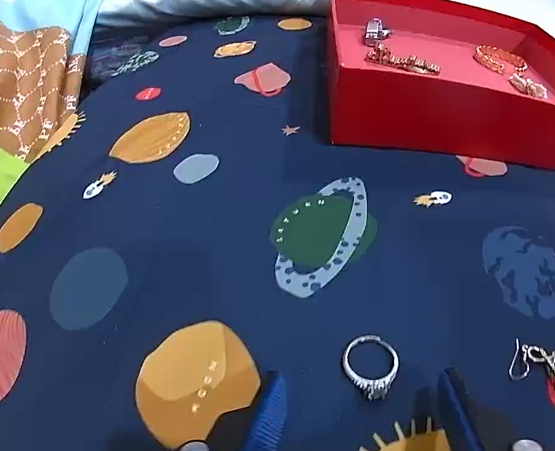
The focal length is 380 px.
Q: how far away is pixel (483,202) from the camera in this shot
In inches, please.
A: 7.1in.
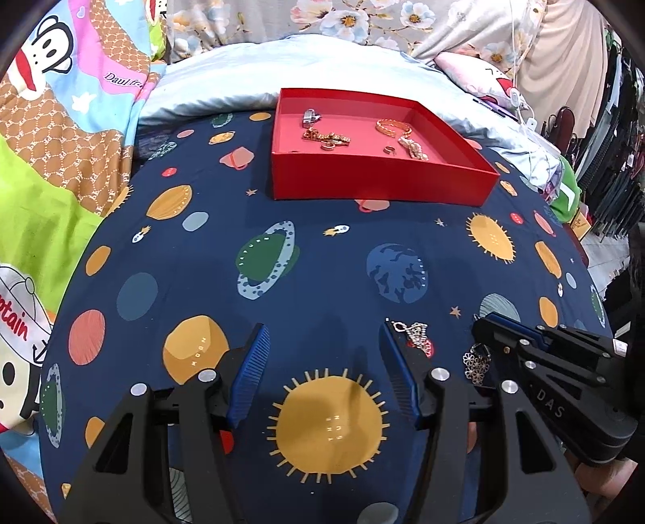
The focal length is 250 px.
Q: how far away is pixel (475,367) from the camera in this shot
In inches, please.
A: 5.6in.
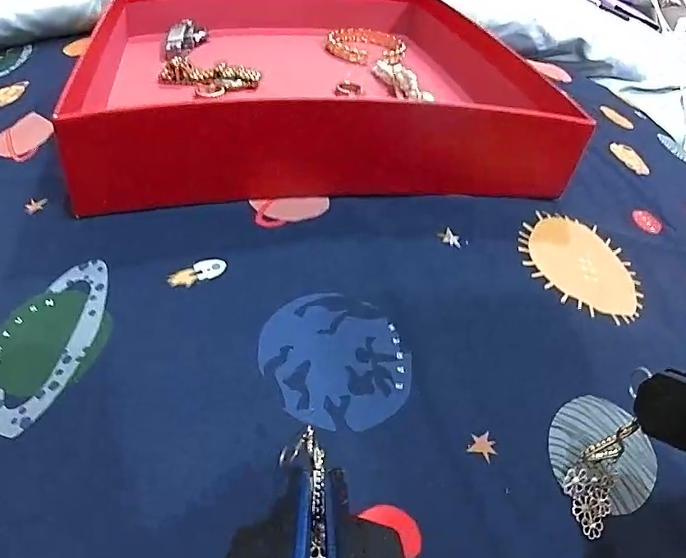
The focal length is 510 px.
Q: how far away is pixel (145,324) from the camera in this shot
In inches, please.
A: 6.4in.
